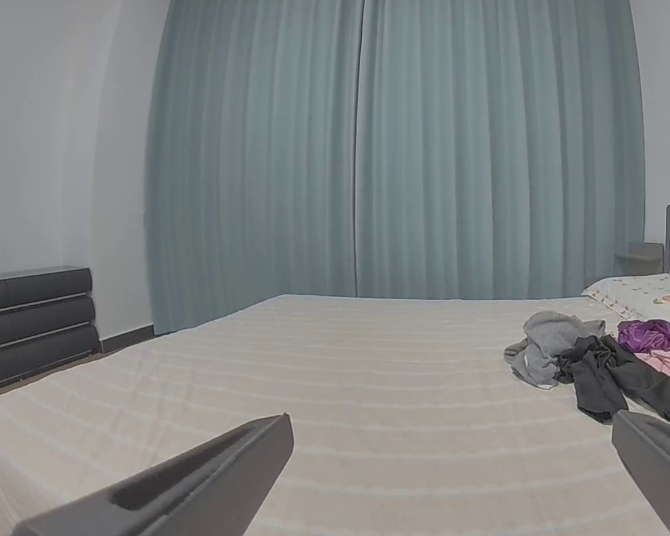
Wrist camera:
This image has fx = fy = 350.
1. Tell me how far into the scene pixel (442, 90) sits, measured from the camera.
5.8 ft
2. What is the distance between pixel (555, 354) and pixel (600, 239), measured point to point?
4.6 ft
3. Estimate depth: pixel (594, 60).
4.7 ft
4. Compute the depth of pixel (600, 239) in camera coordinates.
5.1 ft
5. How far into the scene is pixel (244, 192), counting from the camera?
7.4 ft
